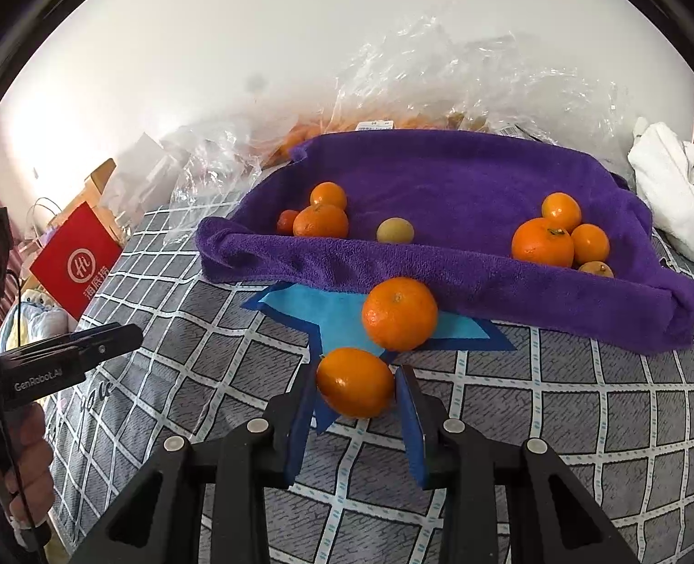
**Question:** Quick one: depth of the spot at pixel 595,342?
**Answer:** It's about 115mm away.

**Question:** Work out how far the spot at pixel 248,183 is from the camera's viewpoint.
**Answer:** Approximately 313mm.

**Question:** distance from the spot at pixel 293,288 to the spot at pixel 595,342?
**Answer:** That's roughly 203mm.

